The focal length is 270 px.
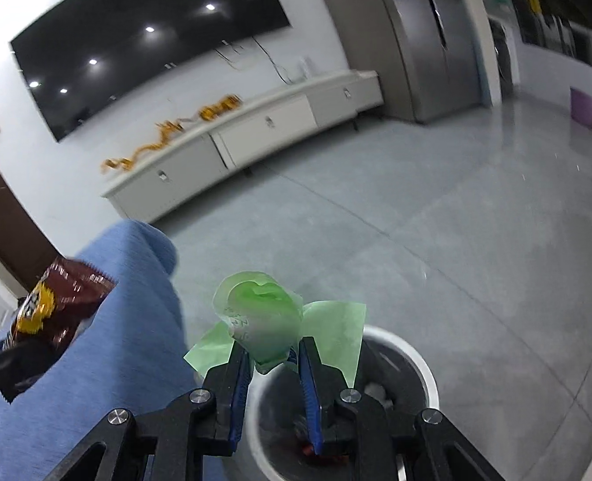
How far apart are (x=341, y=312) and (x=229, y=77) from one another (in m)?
1.743

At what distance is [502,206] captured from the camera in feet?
2.730

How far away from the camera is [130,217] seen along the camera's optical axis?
4.115 feet

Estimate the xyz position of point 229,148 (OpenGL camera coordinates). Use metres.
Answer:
(-0.352, 0.509, -1.387)

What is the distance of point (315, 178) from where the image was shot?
52.88 inches

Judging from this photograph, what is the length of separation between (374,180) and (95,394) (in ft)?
4.042

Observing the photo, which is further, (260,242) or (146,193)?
(146,193)

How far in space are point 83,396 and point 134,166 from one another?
1.414m

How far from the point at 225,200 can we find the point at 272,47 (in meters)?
1.104

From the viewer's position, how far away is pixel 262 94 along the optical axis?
5.223 ft

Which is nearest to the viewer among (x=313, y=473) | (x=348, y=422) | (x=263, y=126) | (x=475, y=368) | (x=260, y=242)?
(x=348, y=422)

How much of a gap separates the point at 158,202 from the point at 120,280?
1195mm

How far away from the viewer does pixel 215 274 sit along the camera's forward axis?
3.285 feet

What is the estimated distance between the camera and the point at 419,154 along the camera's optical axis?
1.290 meters

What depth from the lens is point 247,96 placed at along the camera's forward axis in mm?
1551

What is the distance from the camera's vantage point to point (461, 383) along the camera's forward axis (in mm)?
461

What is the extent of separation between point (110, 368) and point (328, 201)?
3.477 ft

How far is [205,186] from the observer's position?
1415mm

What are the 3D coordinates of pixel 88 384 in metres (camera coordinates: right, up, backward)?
(-0.173, -0.115, -0.152)

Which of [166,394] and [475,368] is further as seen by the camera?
[475,368]

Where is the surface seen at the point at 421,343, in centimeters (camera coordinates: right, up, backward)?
(30.9, -23.9, -57.2)

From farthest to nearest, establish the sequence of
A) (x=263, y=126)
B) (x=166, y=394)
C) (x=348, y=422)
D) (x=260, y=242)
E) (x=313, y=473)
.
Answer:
(x=263, y=126), (x=260, y=242), (x=313, y=473), (x=166, y=394), (x=348, y=422)

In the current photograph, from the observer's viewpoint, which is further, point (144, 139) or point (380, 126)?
point (380, 126)
